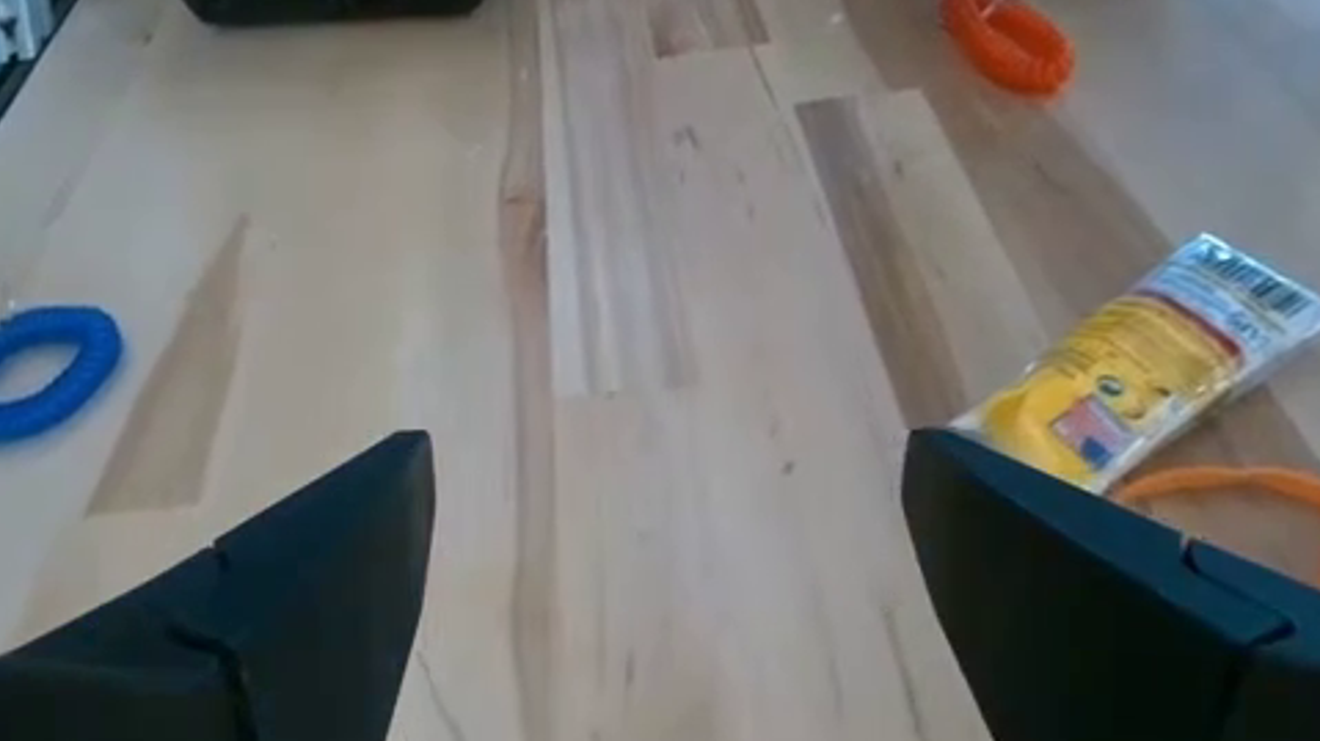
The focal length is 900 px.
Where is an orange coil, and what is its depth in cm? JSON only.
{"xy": [1015, 45], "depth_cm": 31.0}
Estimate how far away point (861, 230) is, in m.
0.269
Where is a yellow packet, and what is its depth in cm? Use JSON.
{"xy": [1180, 345], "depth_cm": 20.2}
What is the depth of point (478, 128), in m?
0.326
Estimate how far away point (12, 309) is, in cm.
29.0
